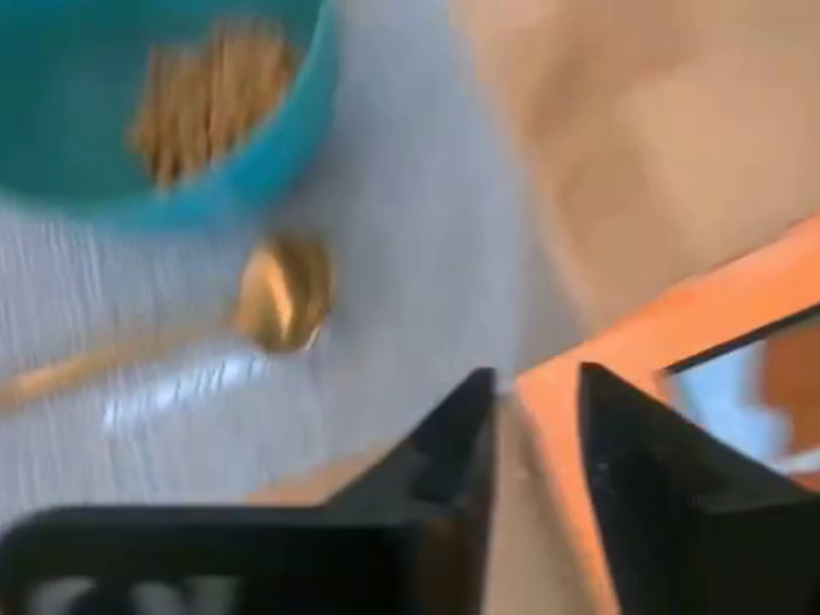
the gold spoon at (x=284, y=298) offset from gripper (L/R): left by 8.4 cm
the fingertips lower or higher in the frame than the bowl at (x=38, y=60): lower
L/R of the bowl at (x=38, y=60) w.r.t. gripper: left
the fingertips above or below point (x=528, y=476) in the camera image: above
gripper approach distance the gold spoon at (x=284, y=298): 10.5 cm
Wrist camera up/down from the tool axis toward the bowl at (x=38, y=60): up
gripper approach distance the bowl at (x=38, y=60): 15.7 cm
